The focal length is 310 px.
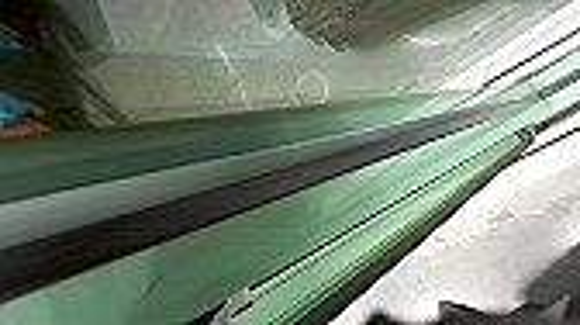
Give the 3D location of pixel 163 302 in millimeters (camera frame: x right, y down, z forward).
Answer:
(-64, 71, 158)

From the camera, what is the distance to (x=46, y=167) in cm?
13.1

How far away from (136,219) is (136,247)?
0.043ft

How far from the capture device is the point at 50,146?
137 millimetres

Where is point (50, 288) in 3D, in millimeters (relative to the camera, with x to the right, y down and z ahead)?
(-89, 47, 116)

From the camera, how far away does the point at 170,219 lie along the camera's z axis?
0.491ft

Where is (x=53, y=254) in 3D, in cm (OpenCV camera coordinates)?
(-8.7, 3.4, 11.5)

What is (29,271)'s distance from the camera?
0.107m

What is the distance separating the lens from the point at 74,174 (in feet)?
0.449

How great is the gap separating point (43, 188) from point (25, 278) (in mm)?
37

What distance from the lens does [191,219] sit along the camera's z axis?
155mm

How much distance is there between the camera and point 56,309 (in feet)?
0.405

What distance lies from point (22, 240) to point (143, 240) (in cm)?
4.1

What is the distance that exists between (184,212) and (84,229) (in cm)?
4.3

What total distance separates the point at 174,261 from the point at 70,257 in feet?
0.150

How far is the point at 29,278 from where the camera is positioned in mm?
106

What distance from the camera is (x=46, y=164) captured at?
132 millimetres
